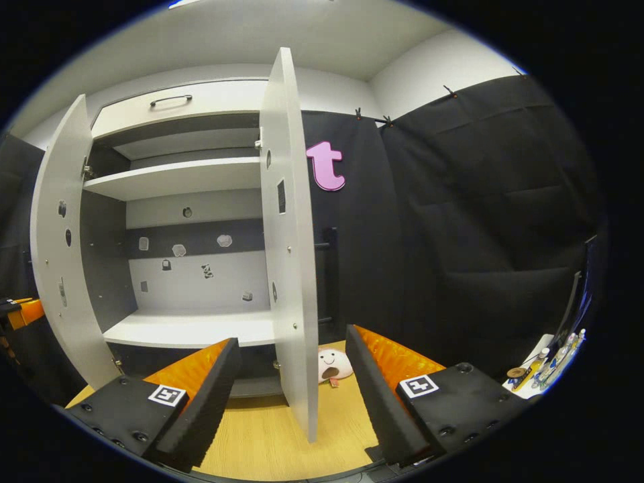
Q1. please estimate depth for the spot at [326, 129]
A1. 43.1 centimetres

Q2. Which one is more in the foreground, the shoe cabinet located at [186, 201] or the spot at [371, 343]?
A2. The spot at [371, 343]

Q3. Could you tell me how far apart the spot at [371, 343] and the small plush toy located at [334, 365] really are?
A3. 26.0 centimetres

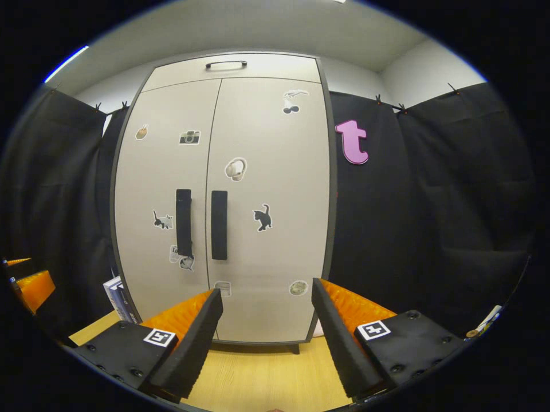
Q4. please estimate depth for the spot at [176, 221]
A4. 32.7 centimetres

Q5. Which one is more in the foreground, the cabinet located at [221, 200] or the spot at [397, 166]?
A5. The cabinet located at [221, 200]

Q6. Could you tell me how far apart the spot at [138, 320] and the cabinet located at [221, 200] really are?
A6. 54.2 centimetres

